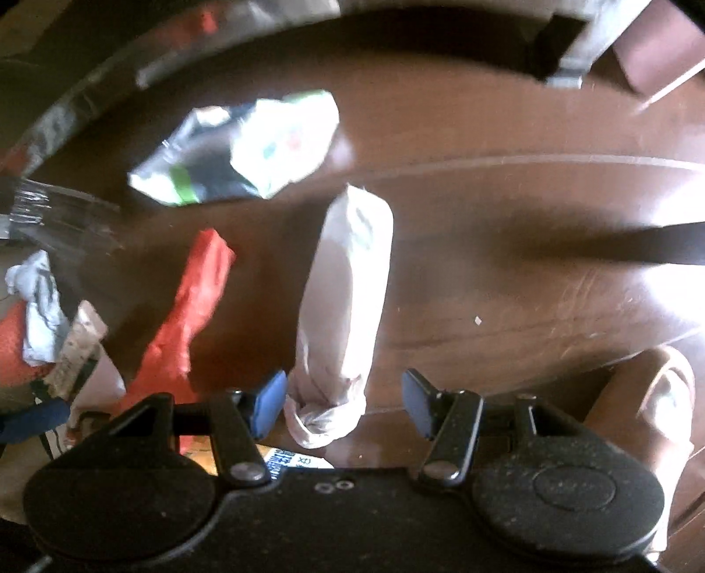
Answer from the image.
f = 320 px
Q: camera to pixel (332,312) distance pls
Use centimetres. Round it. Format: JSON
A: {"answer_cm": 17}
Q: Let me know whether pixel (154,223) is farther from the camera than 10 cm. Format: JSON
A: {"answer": true}
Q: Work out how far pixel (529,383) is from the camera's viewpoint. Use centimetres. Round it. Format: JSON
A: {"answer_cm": 18}
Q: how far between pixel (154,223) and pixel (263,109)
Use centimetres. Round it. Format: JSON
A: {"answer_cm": 13}
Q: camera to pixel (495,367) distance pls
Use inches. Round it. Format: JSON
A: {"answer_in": 7}
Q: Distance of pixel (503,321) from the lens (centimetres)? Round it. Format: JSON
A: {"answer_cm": 19}
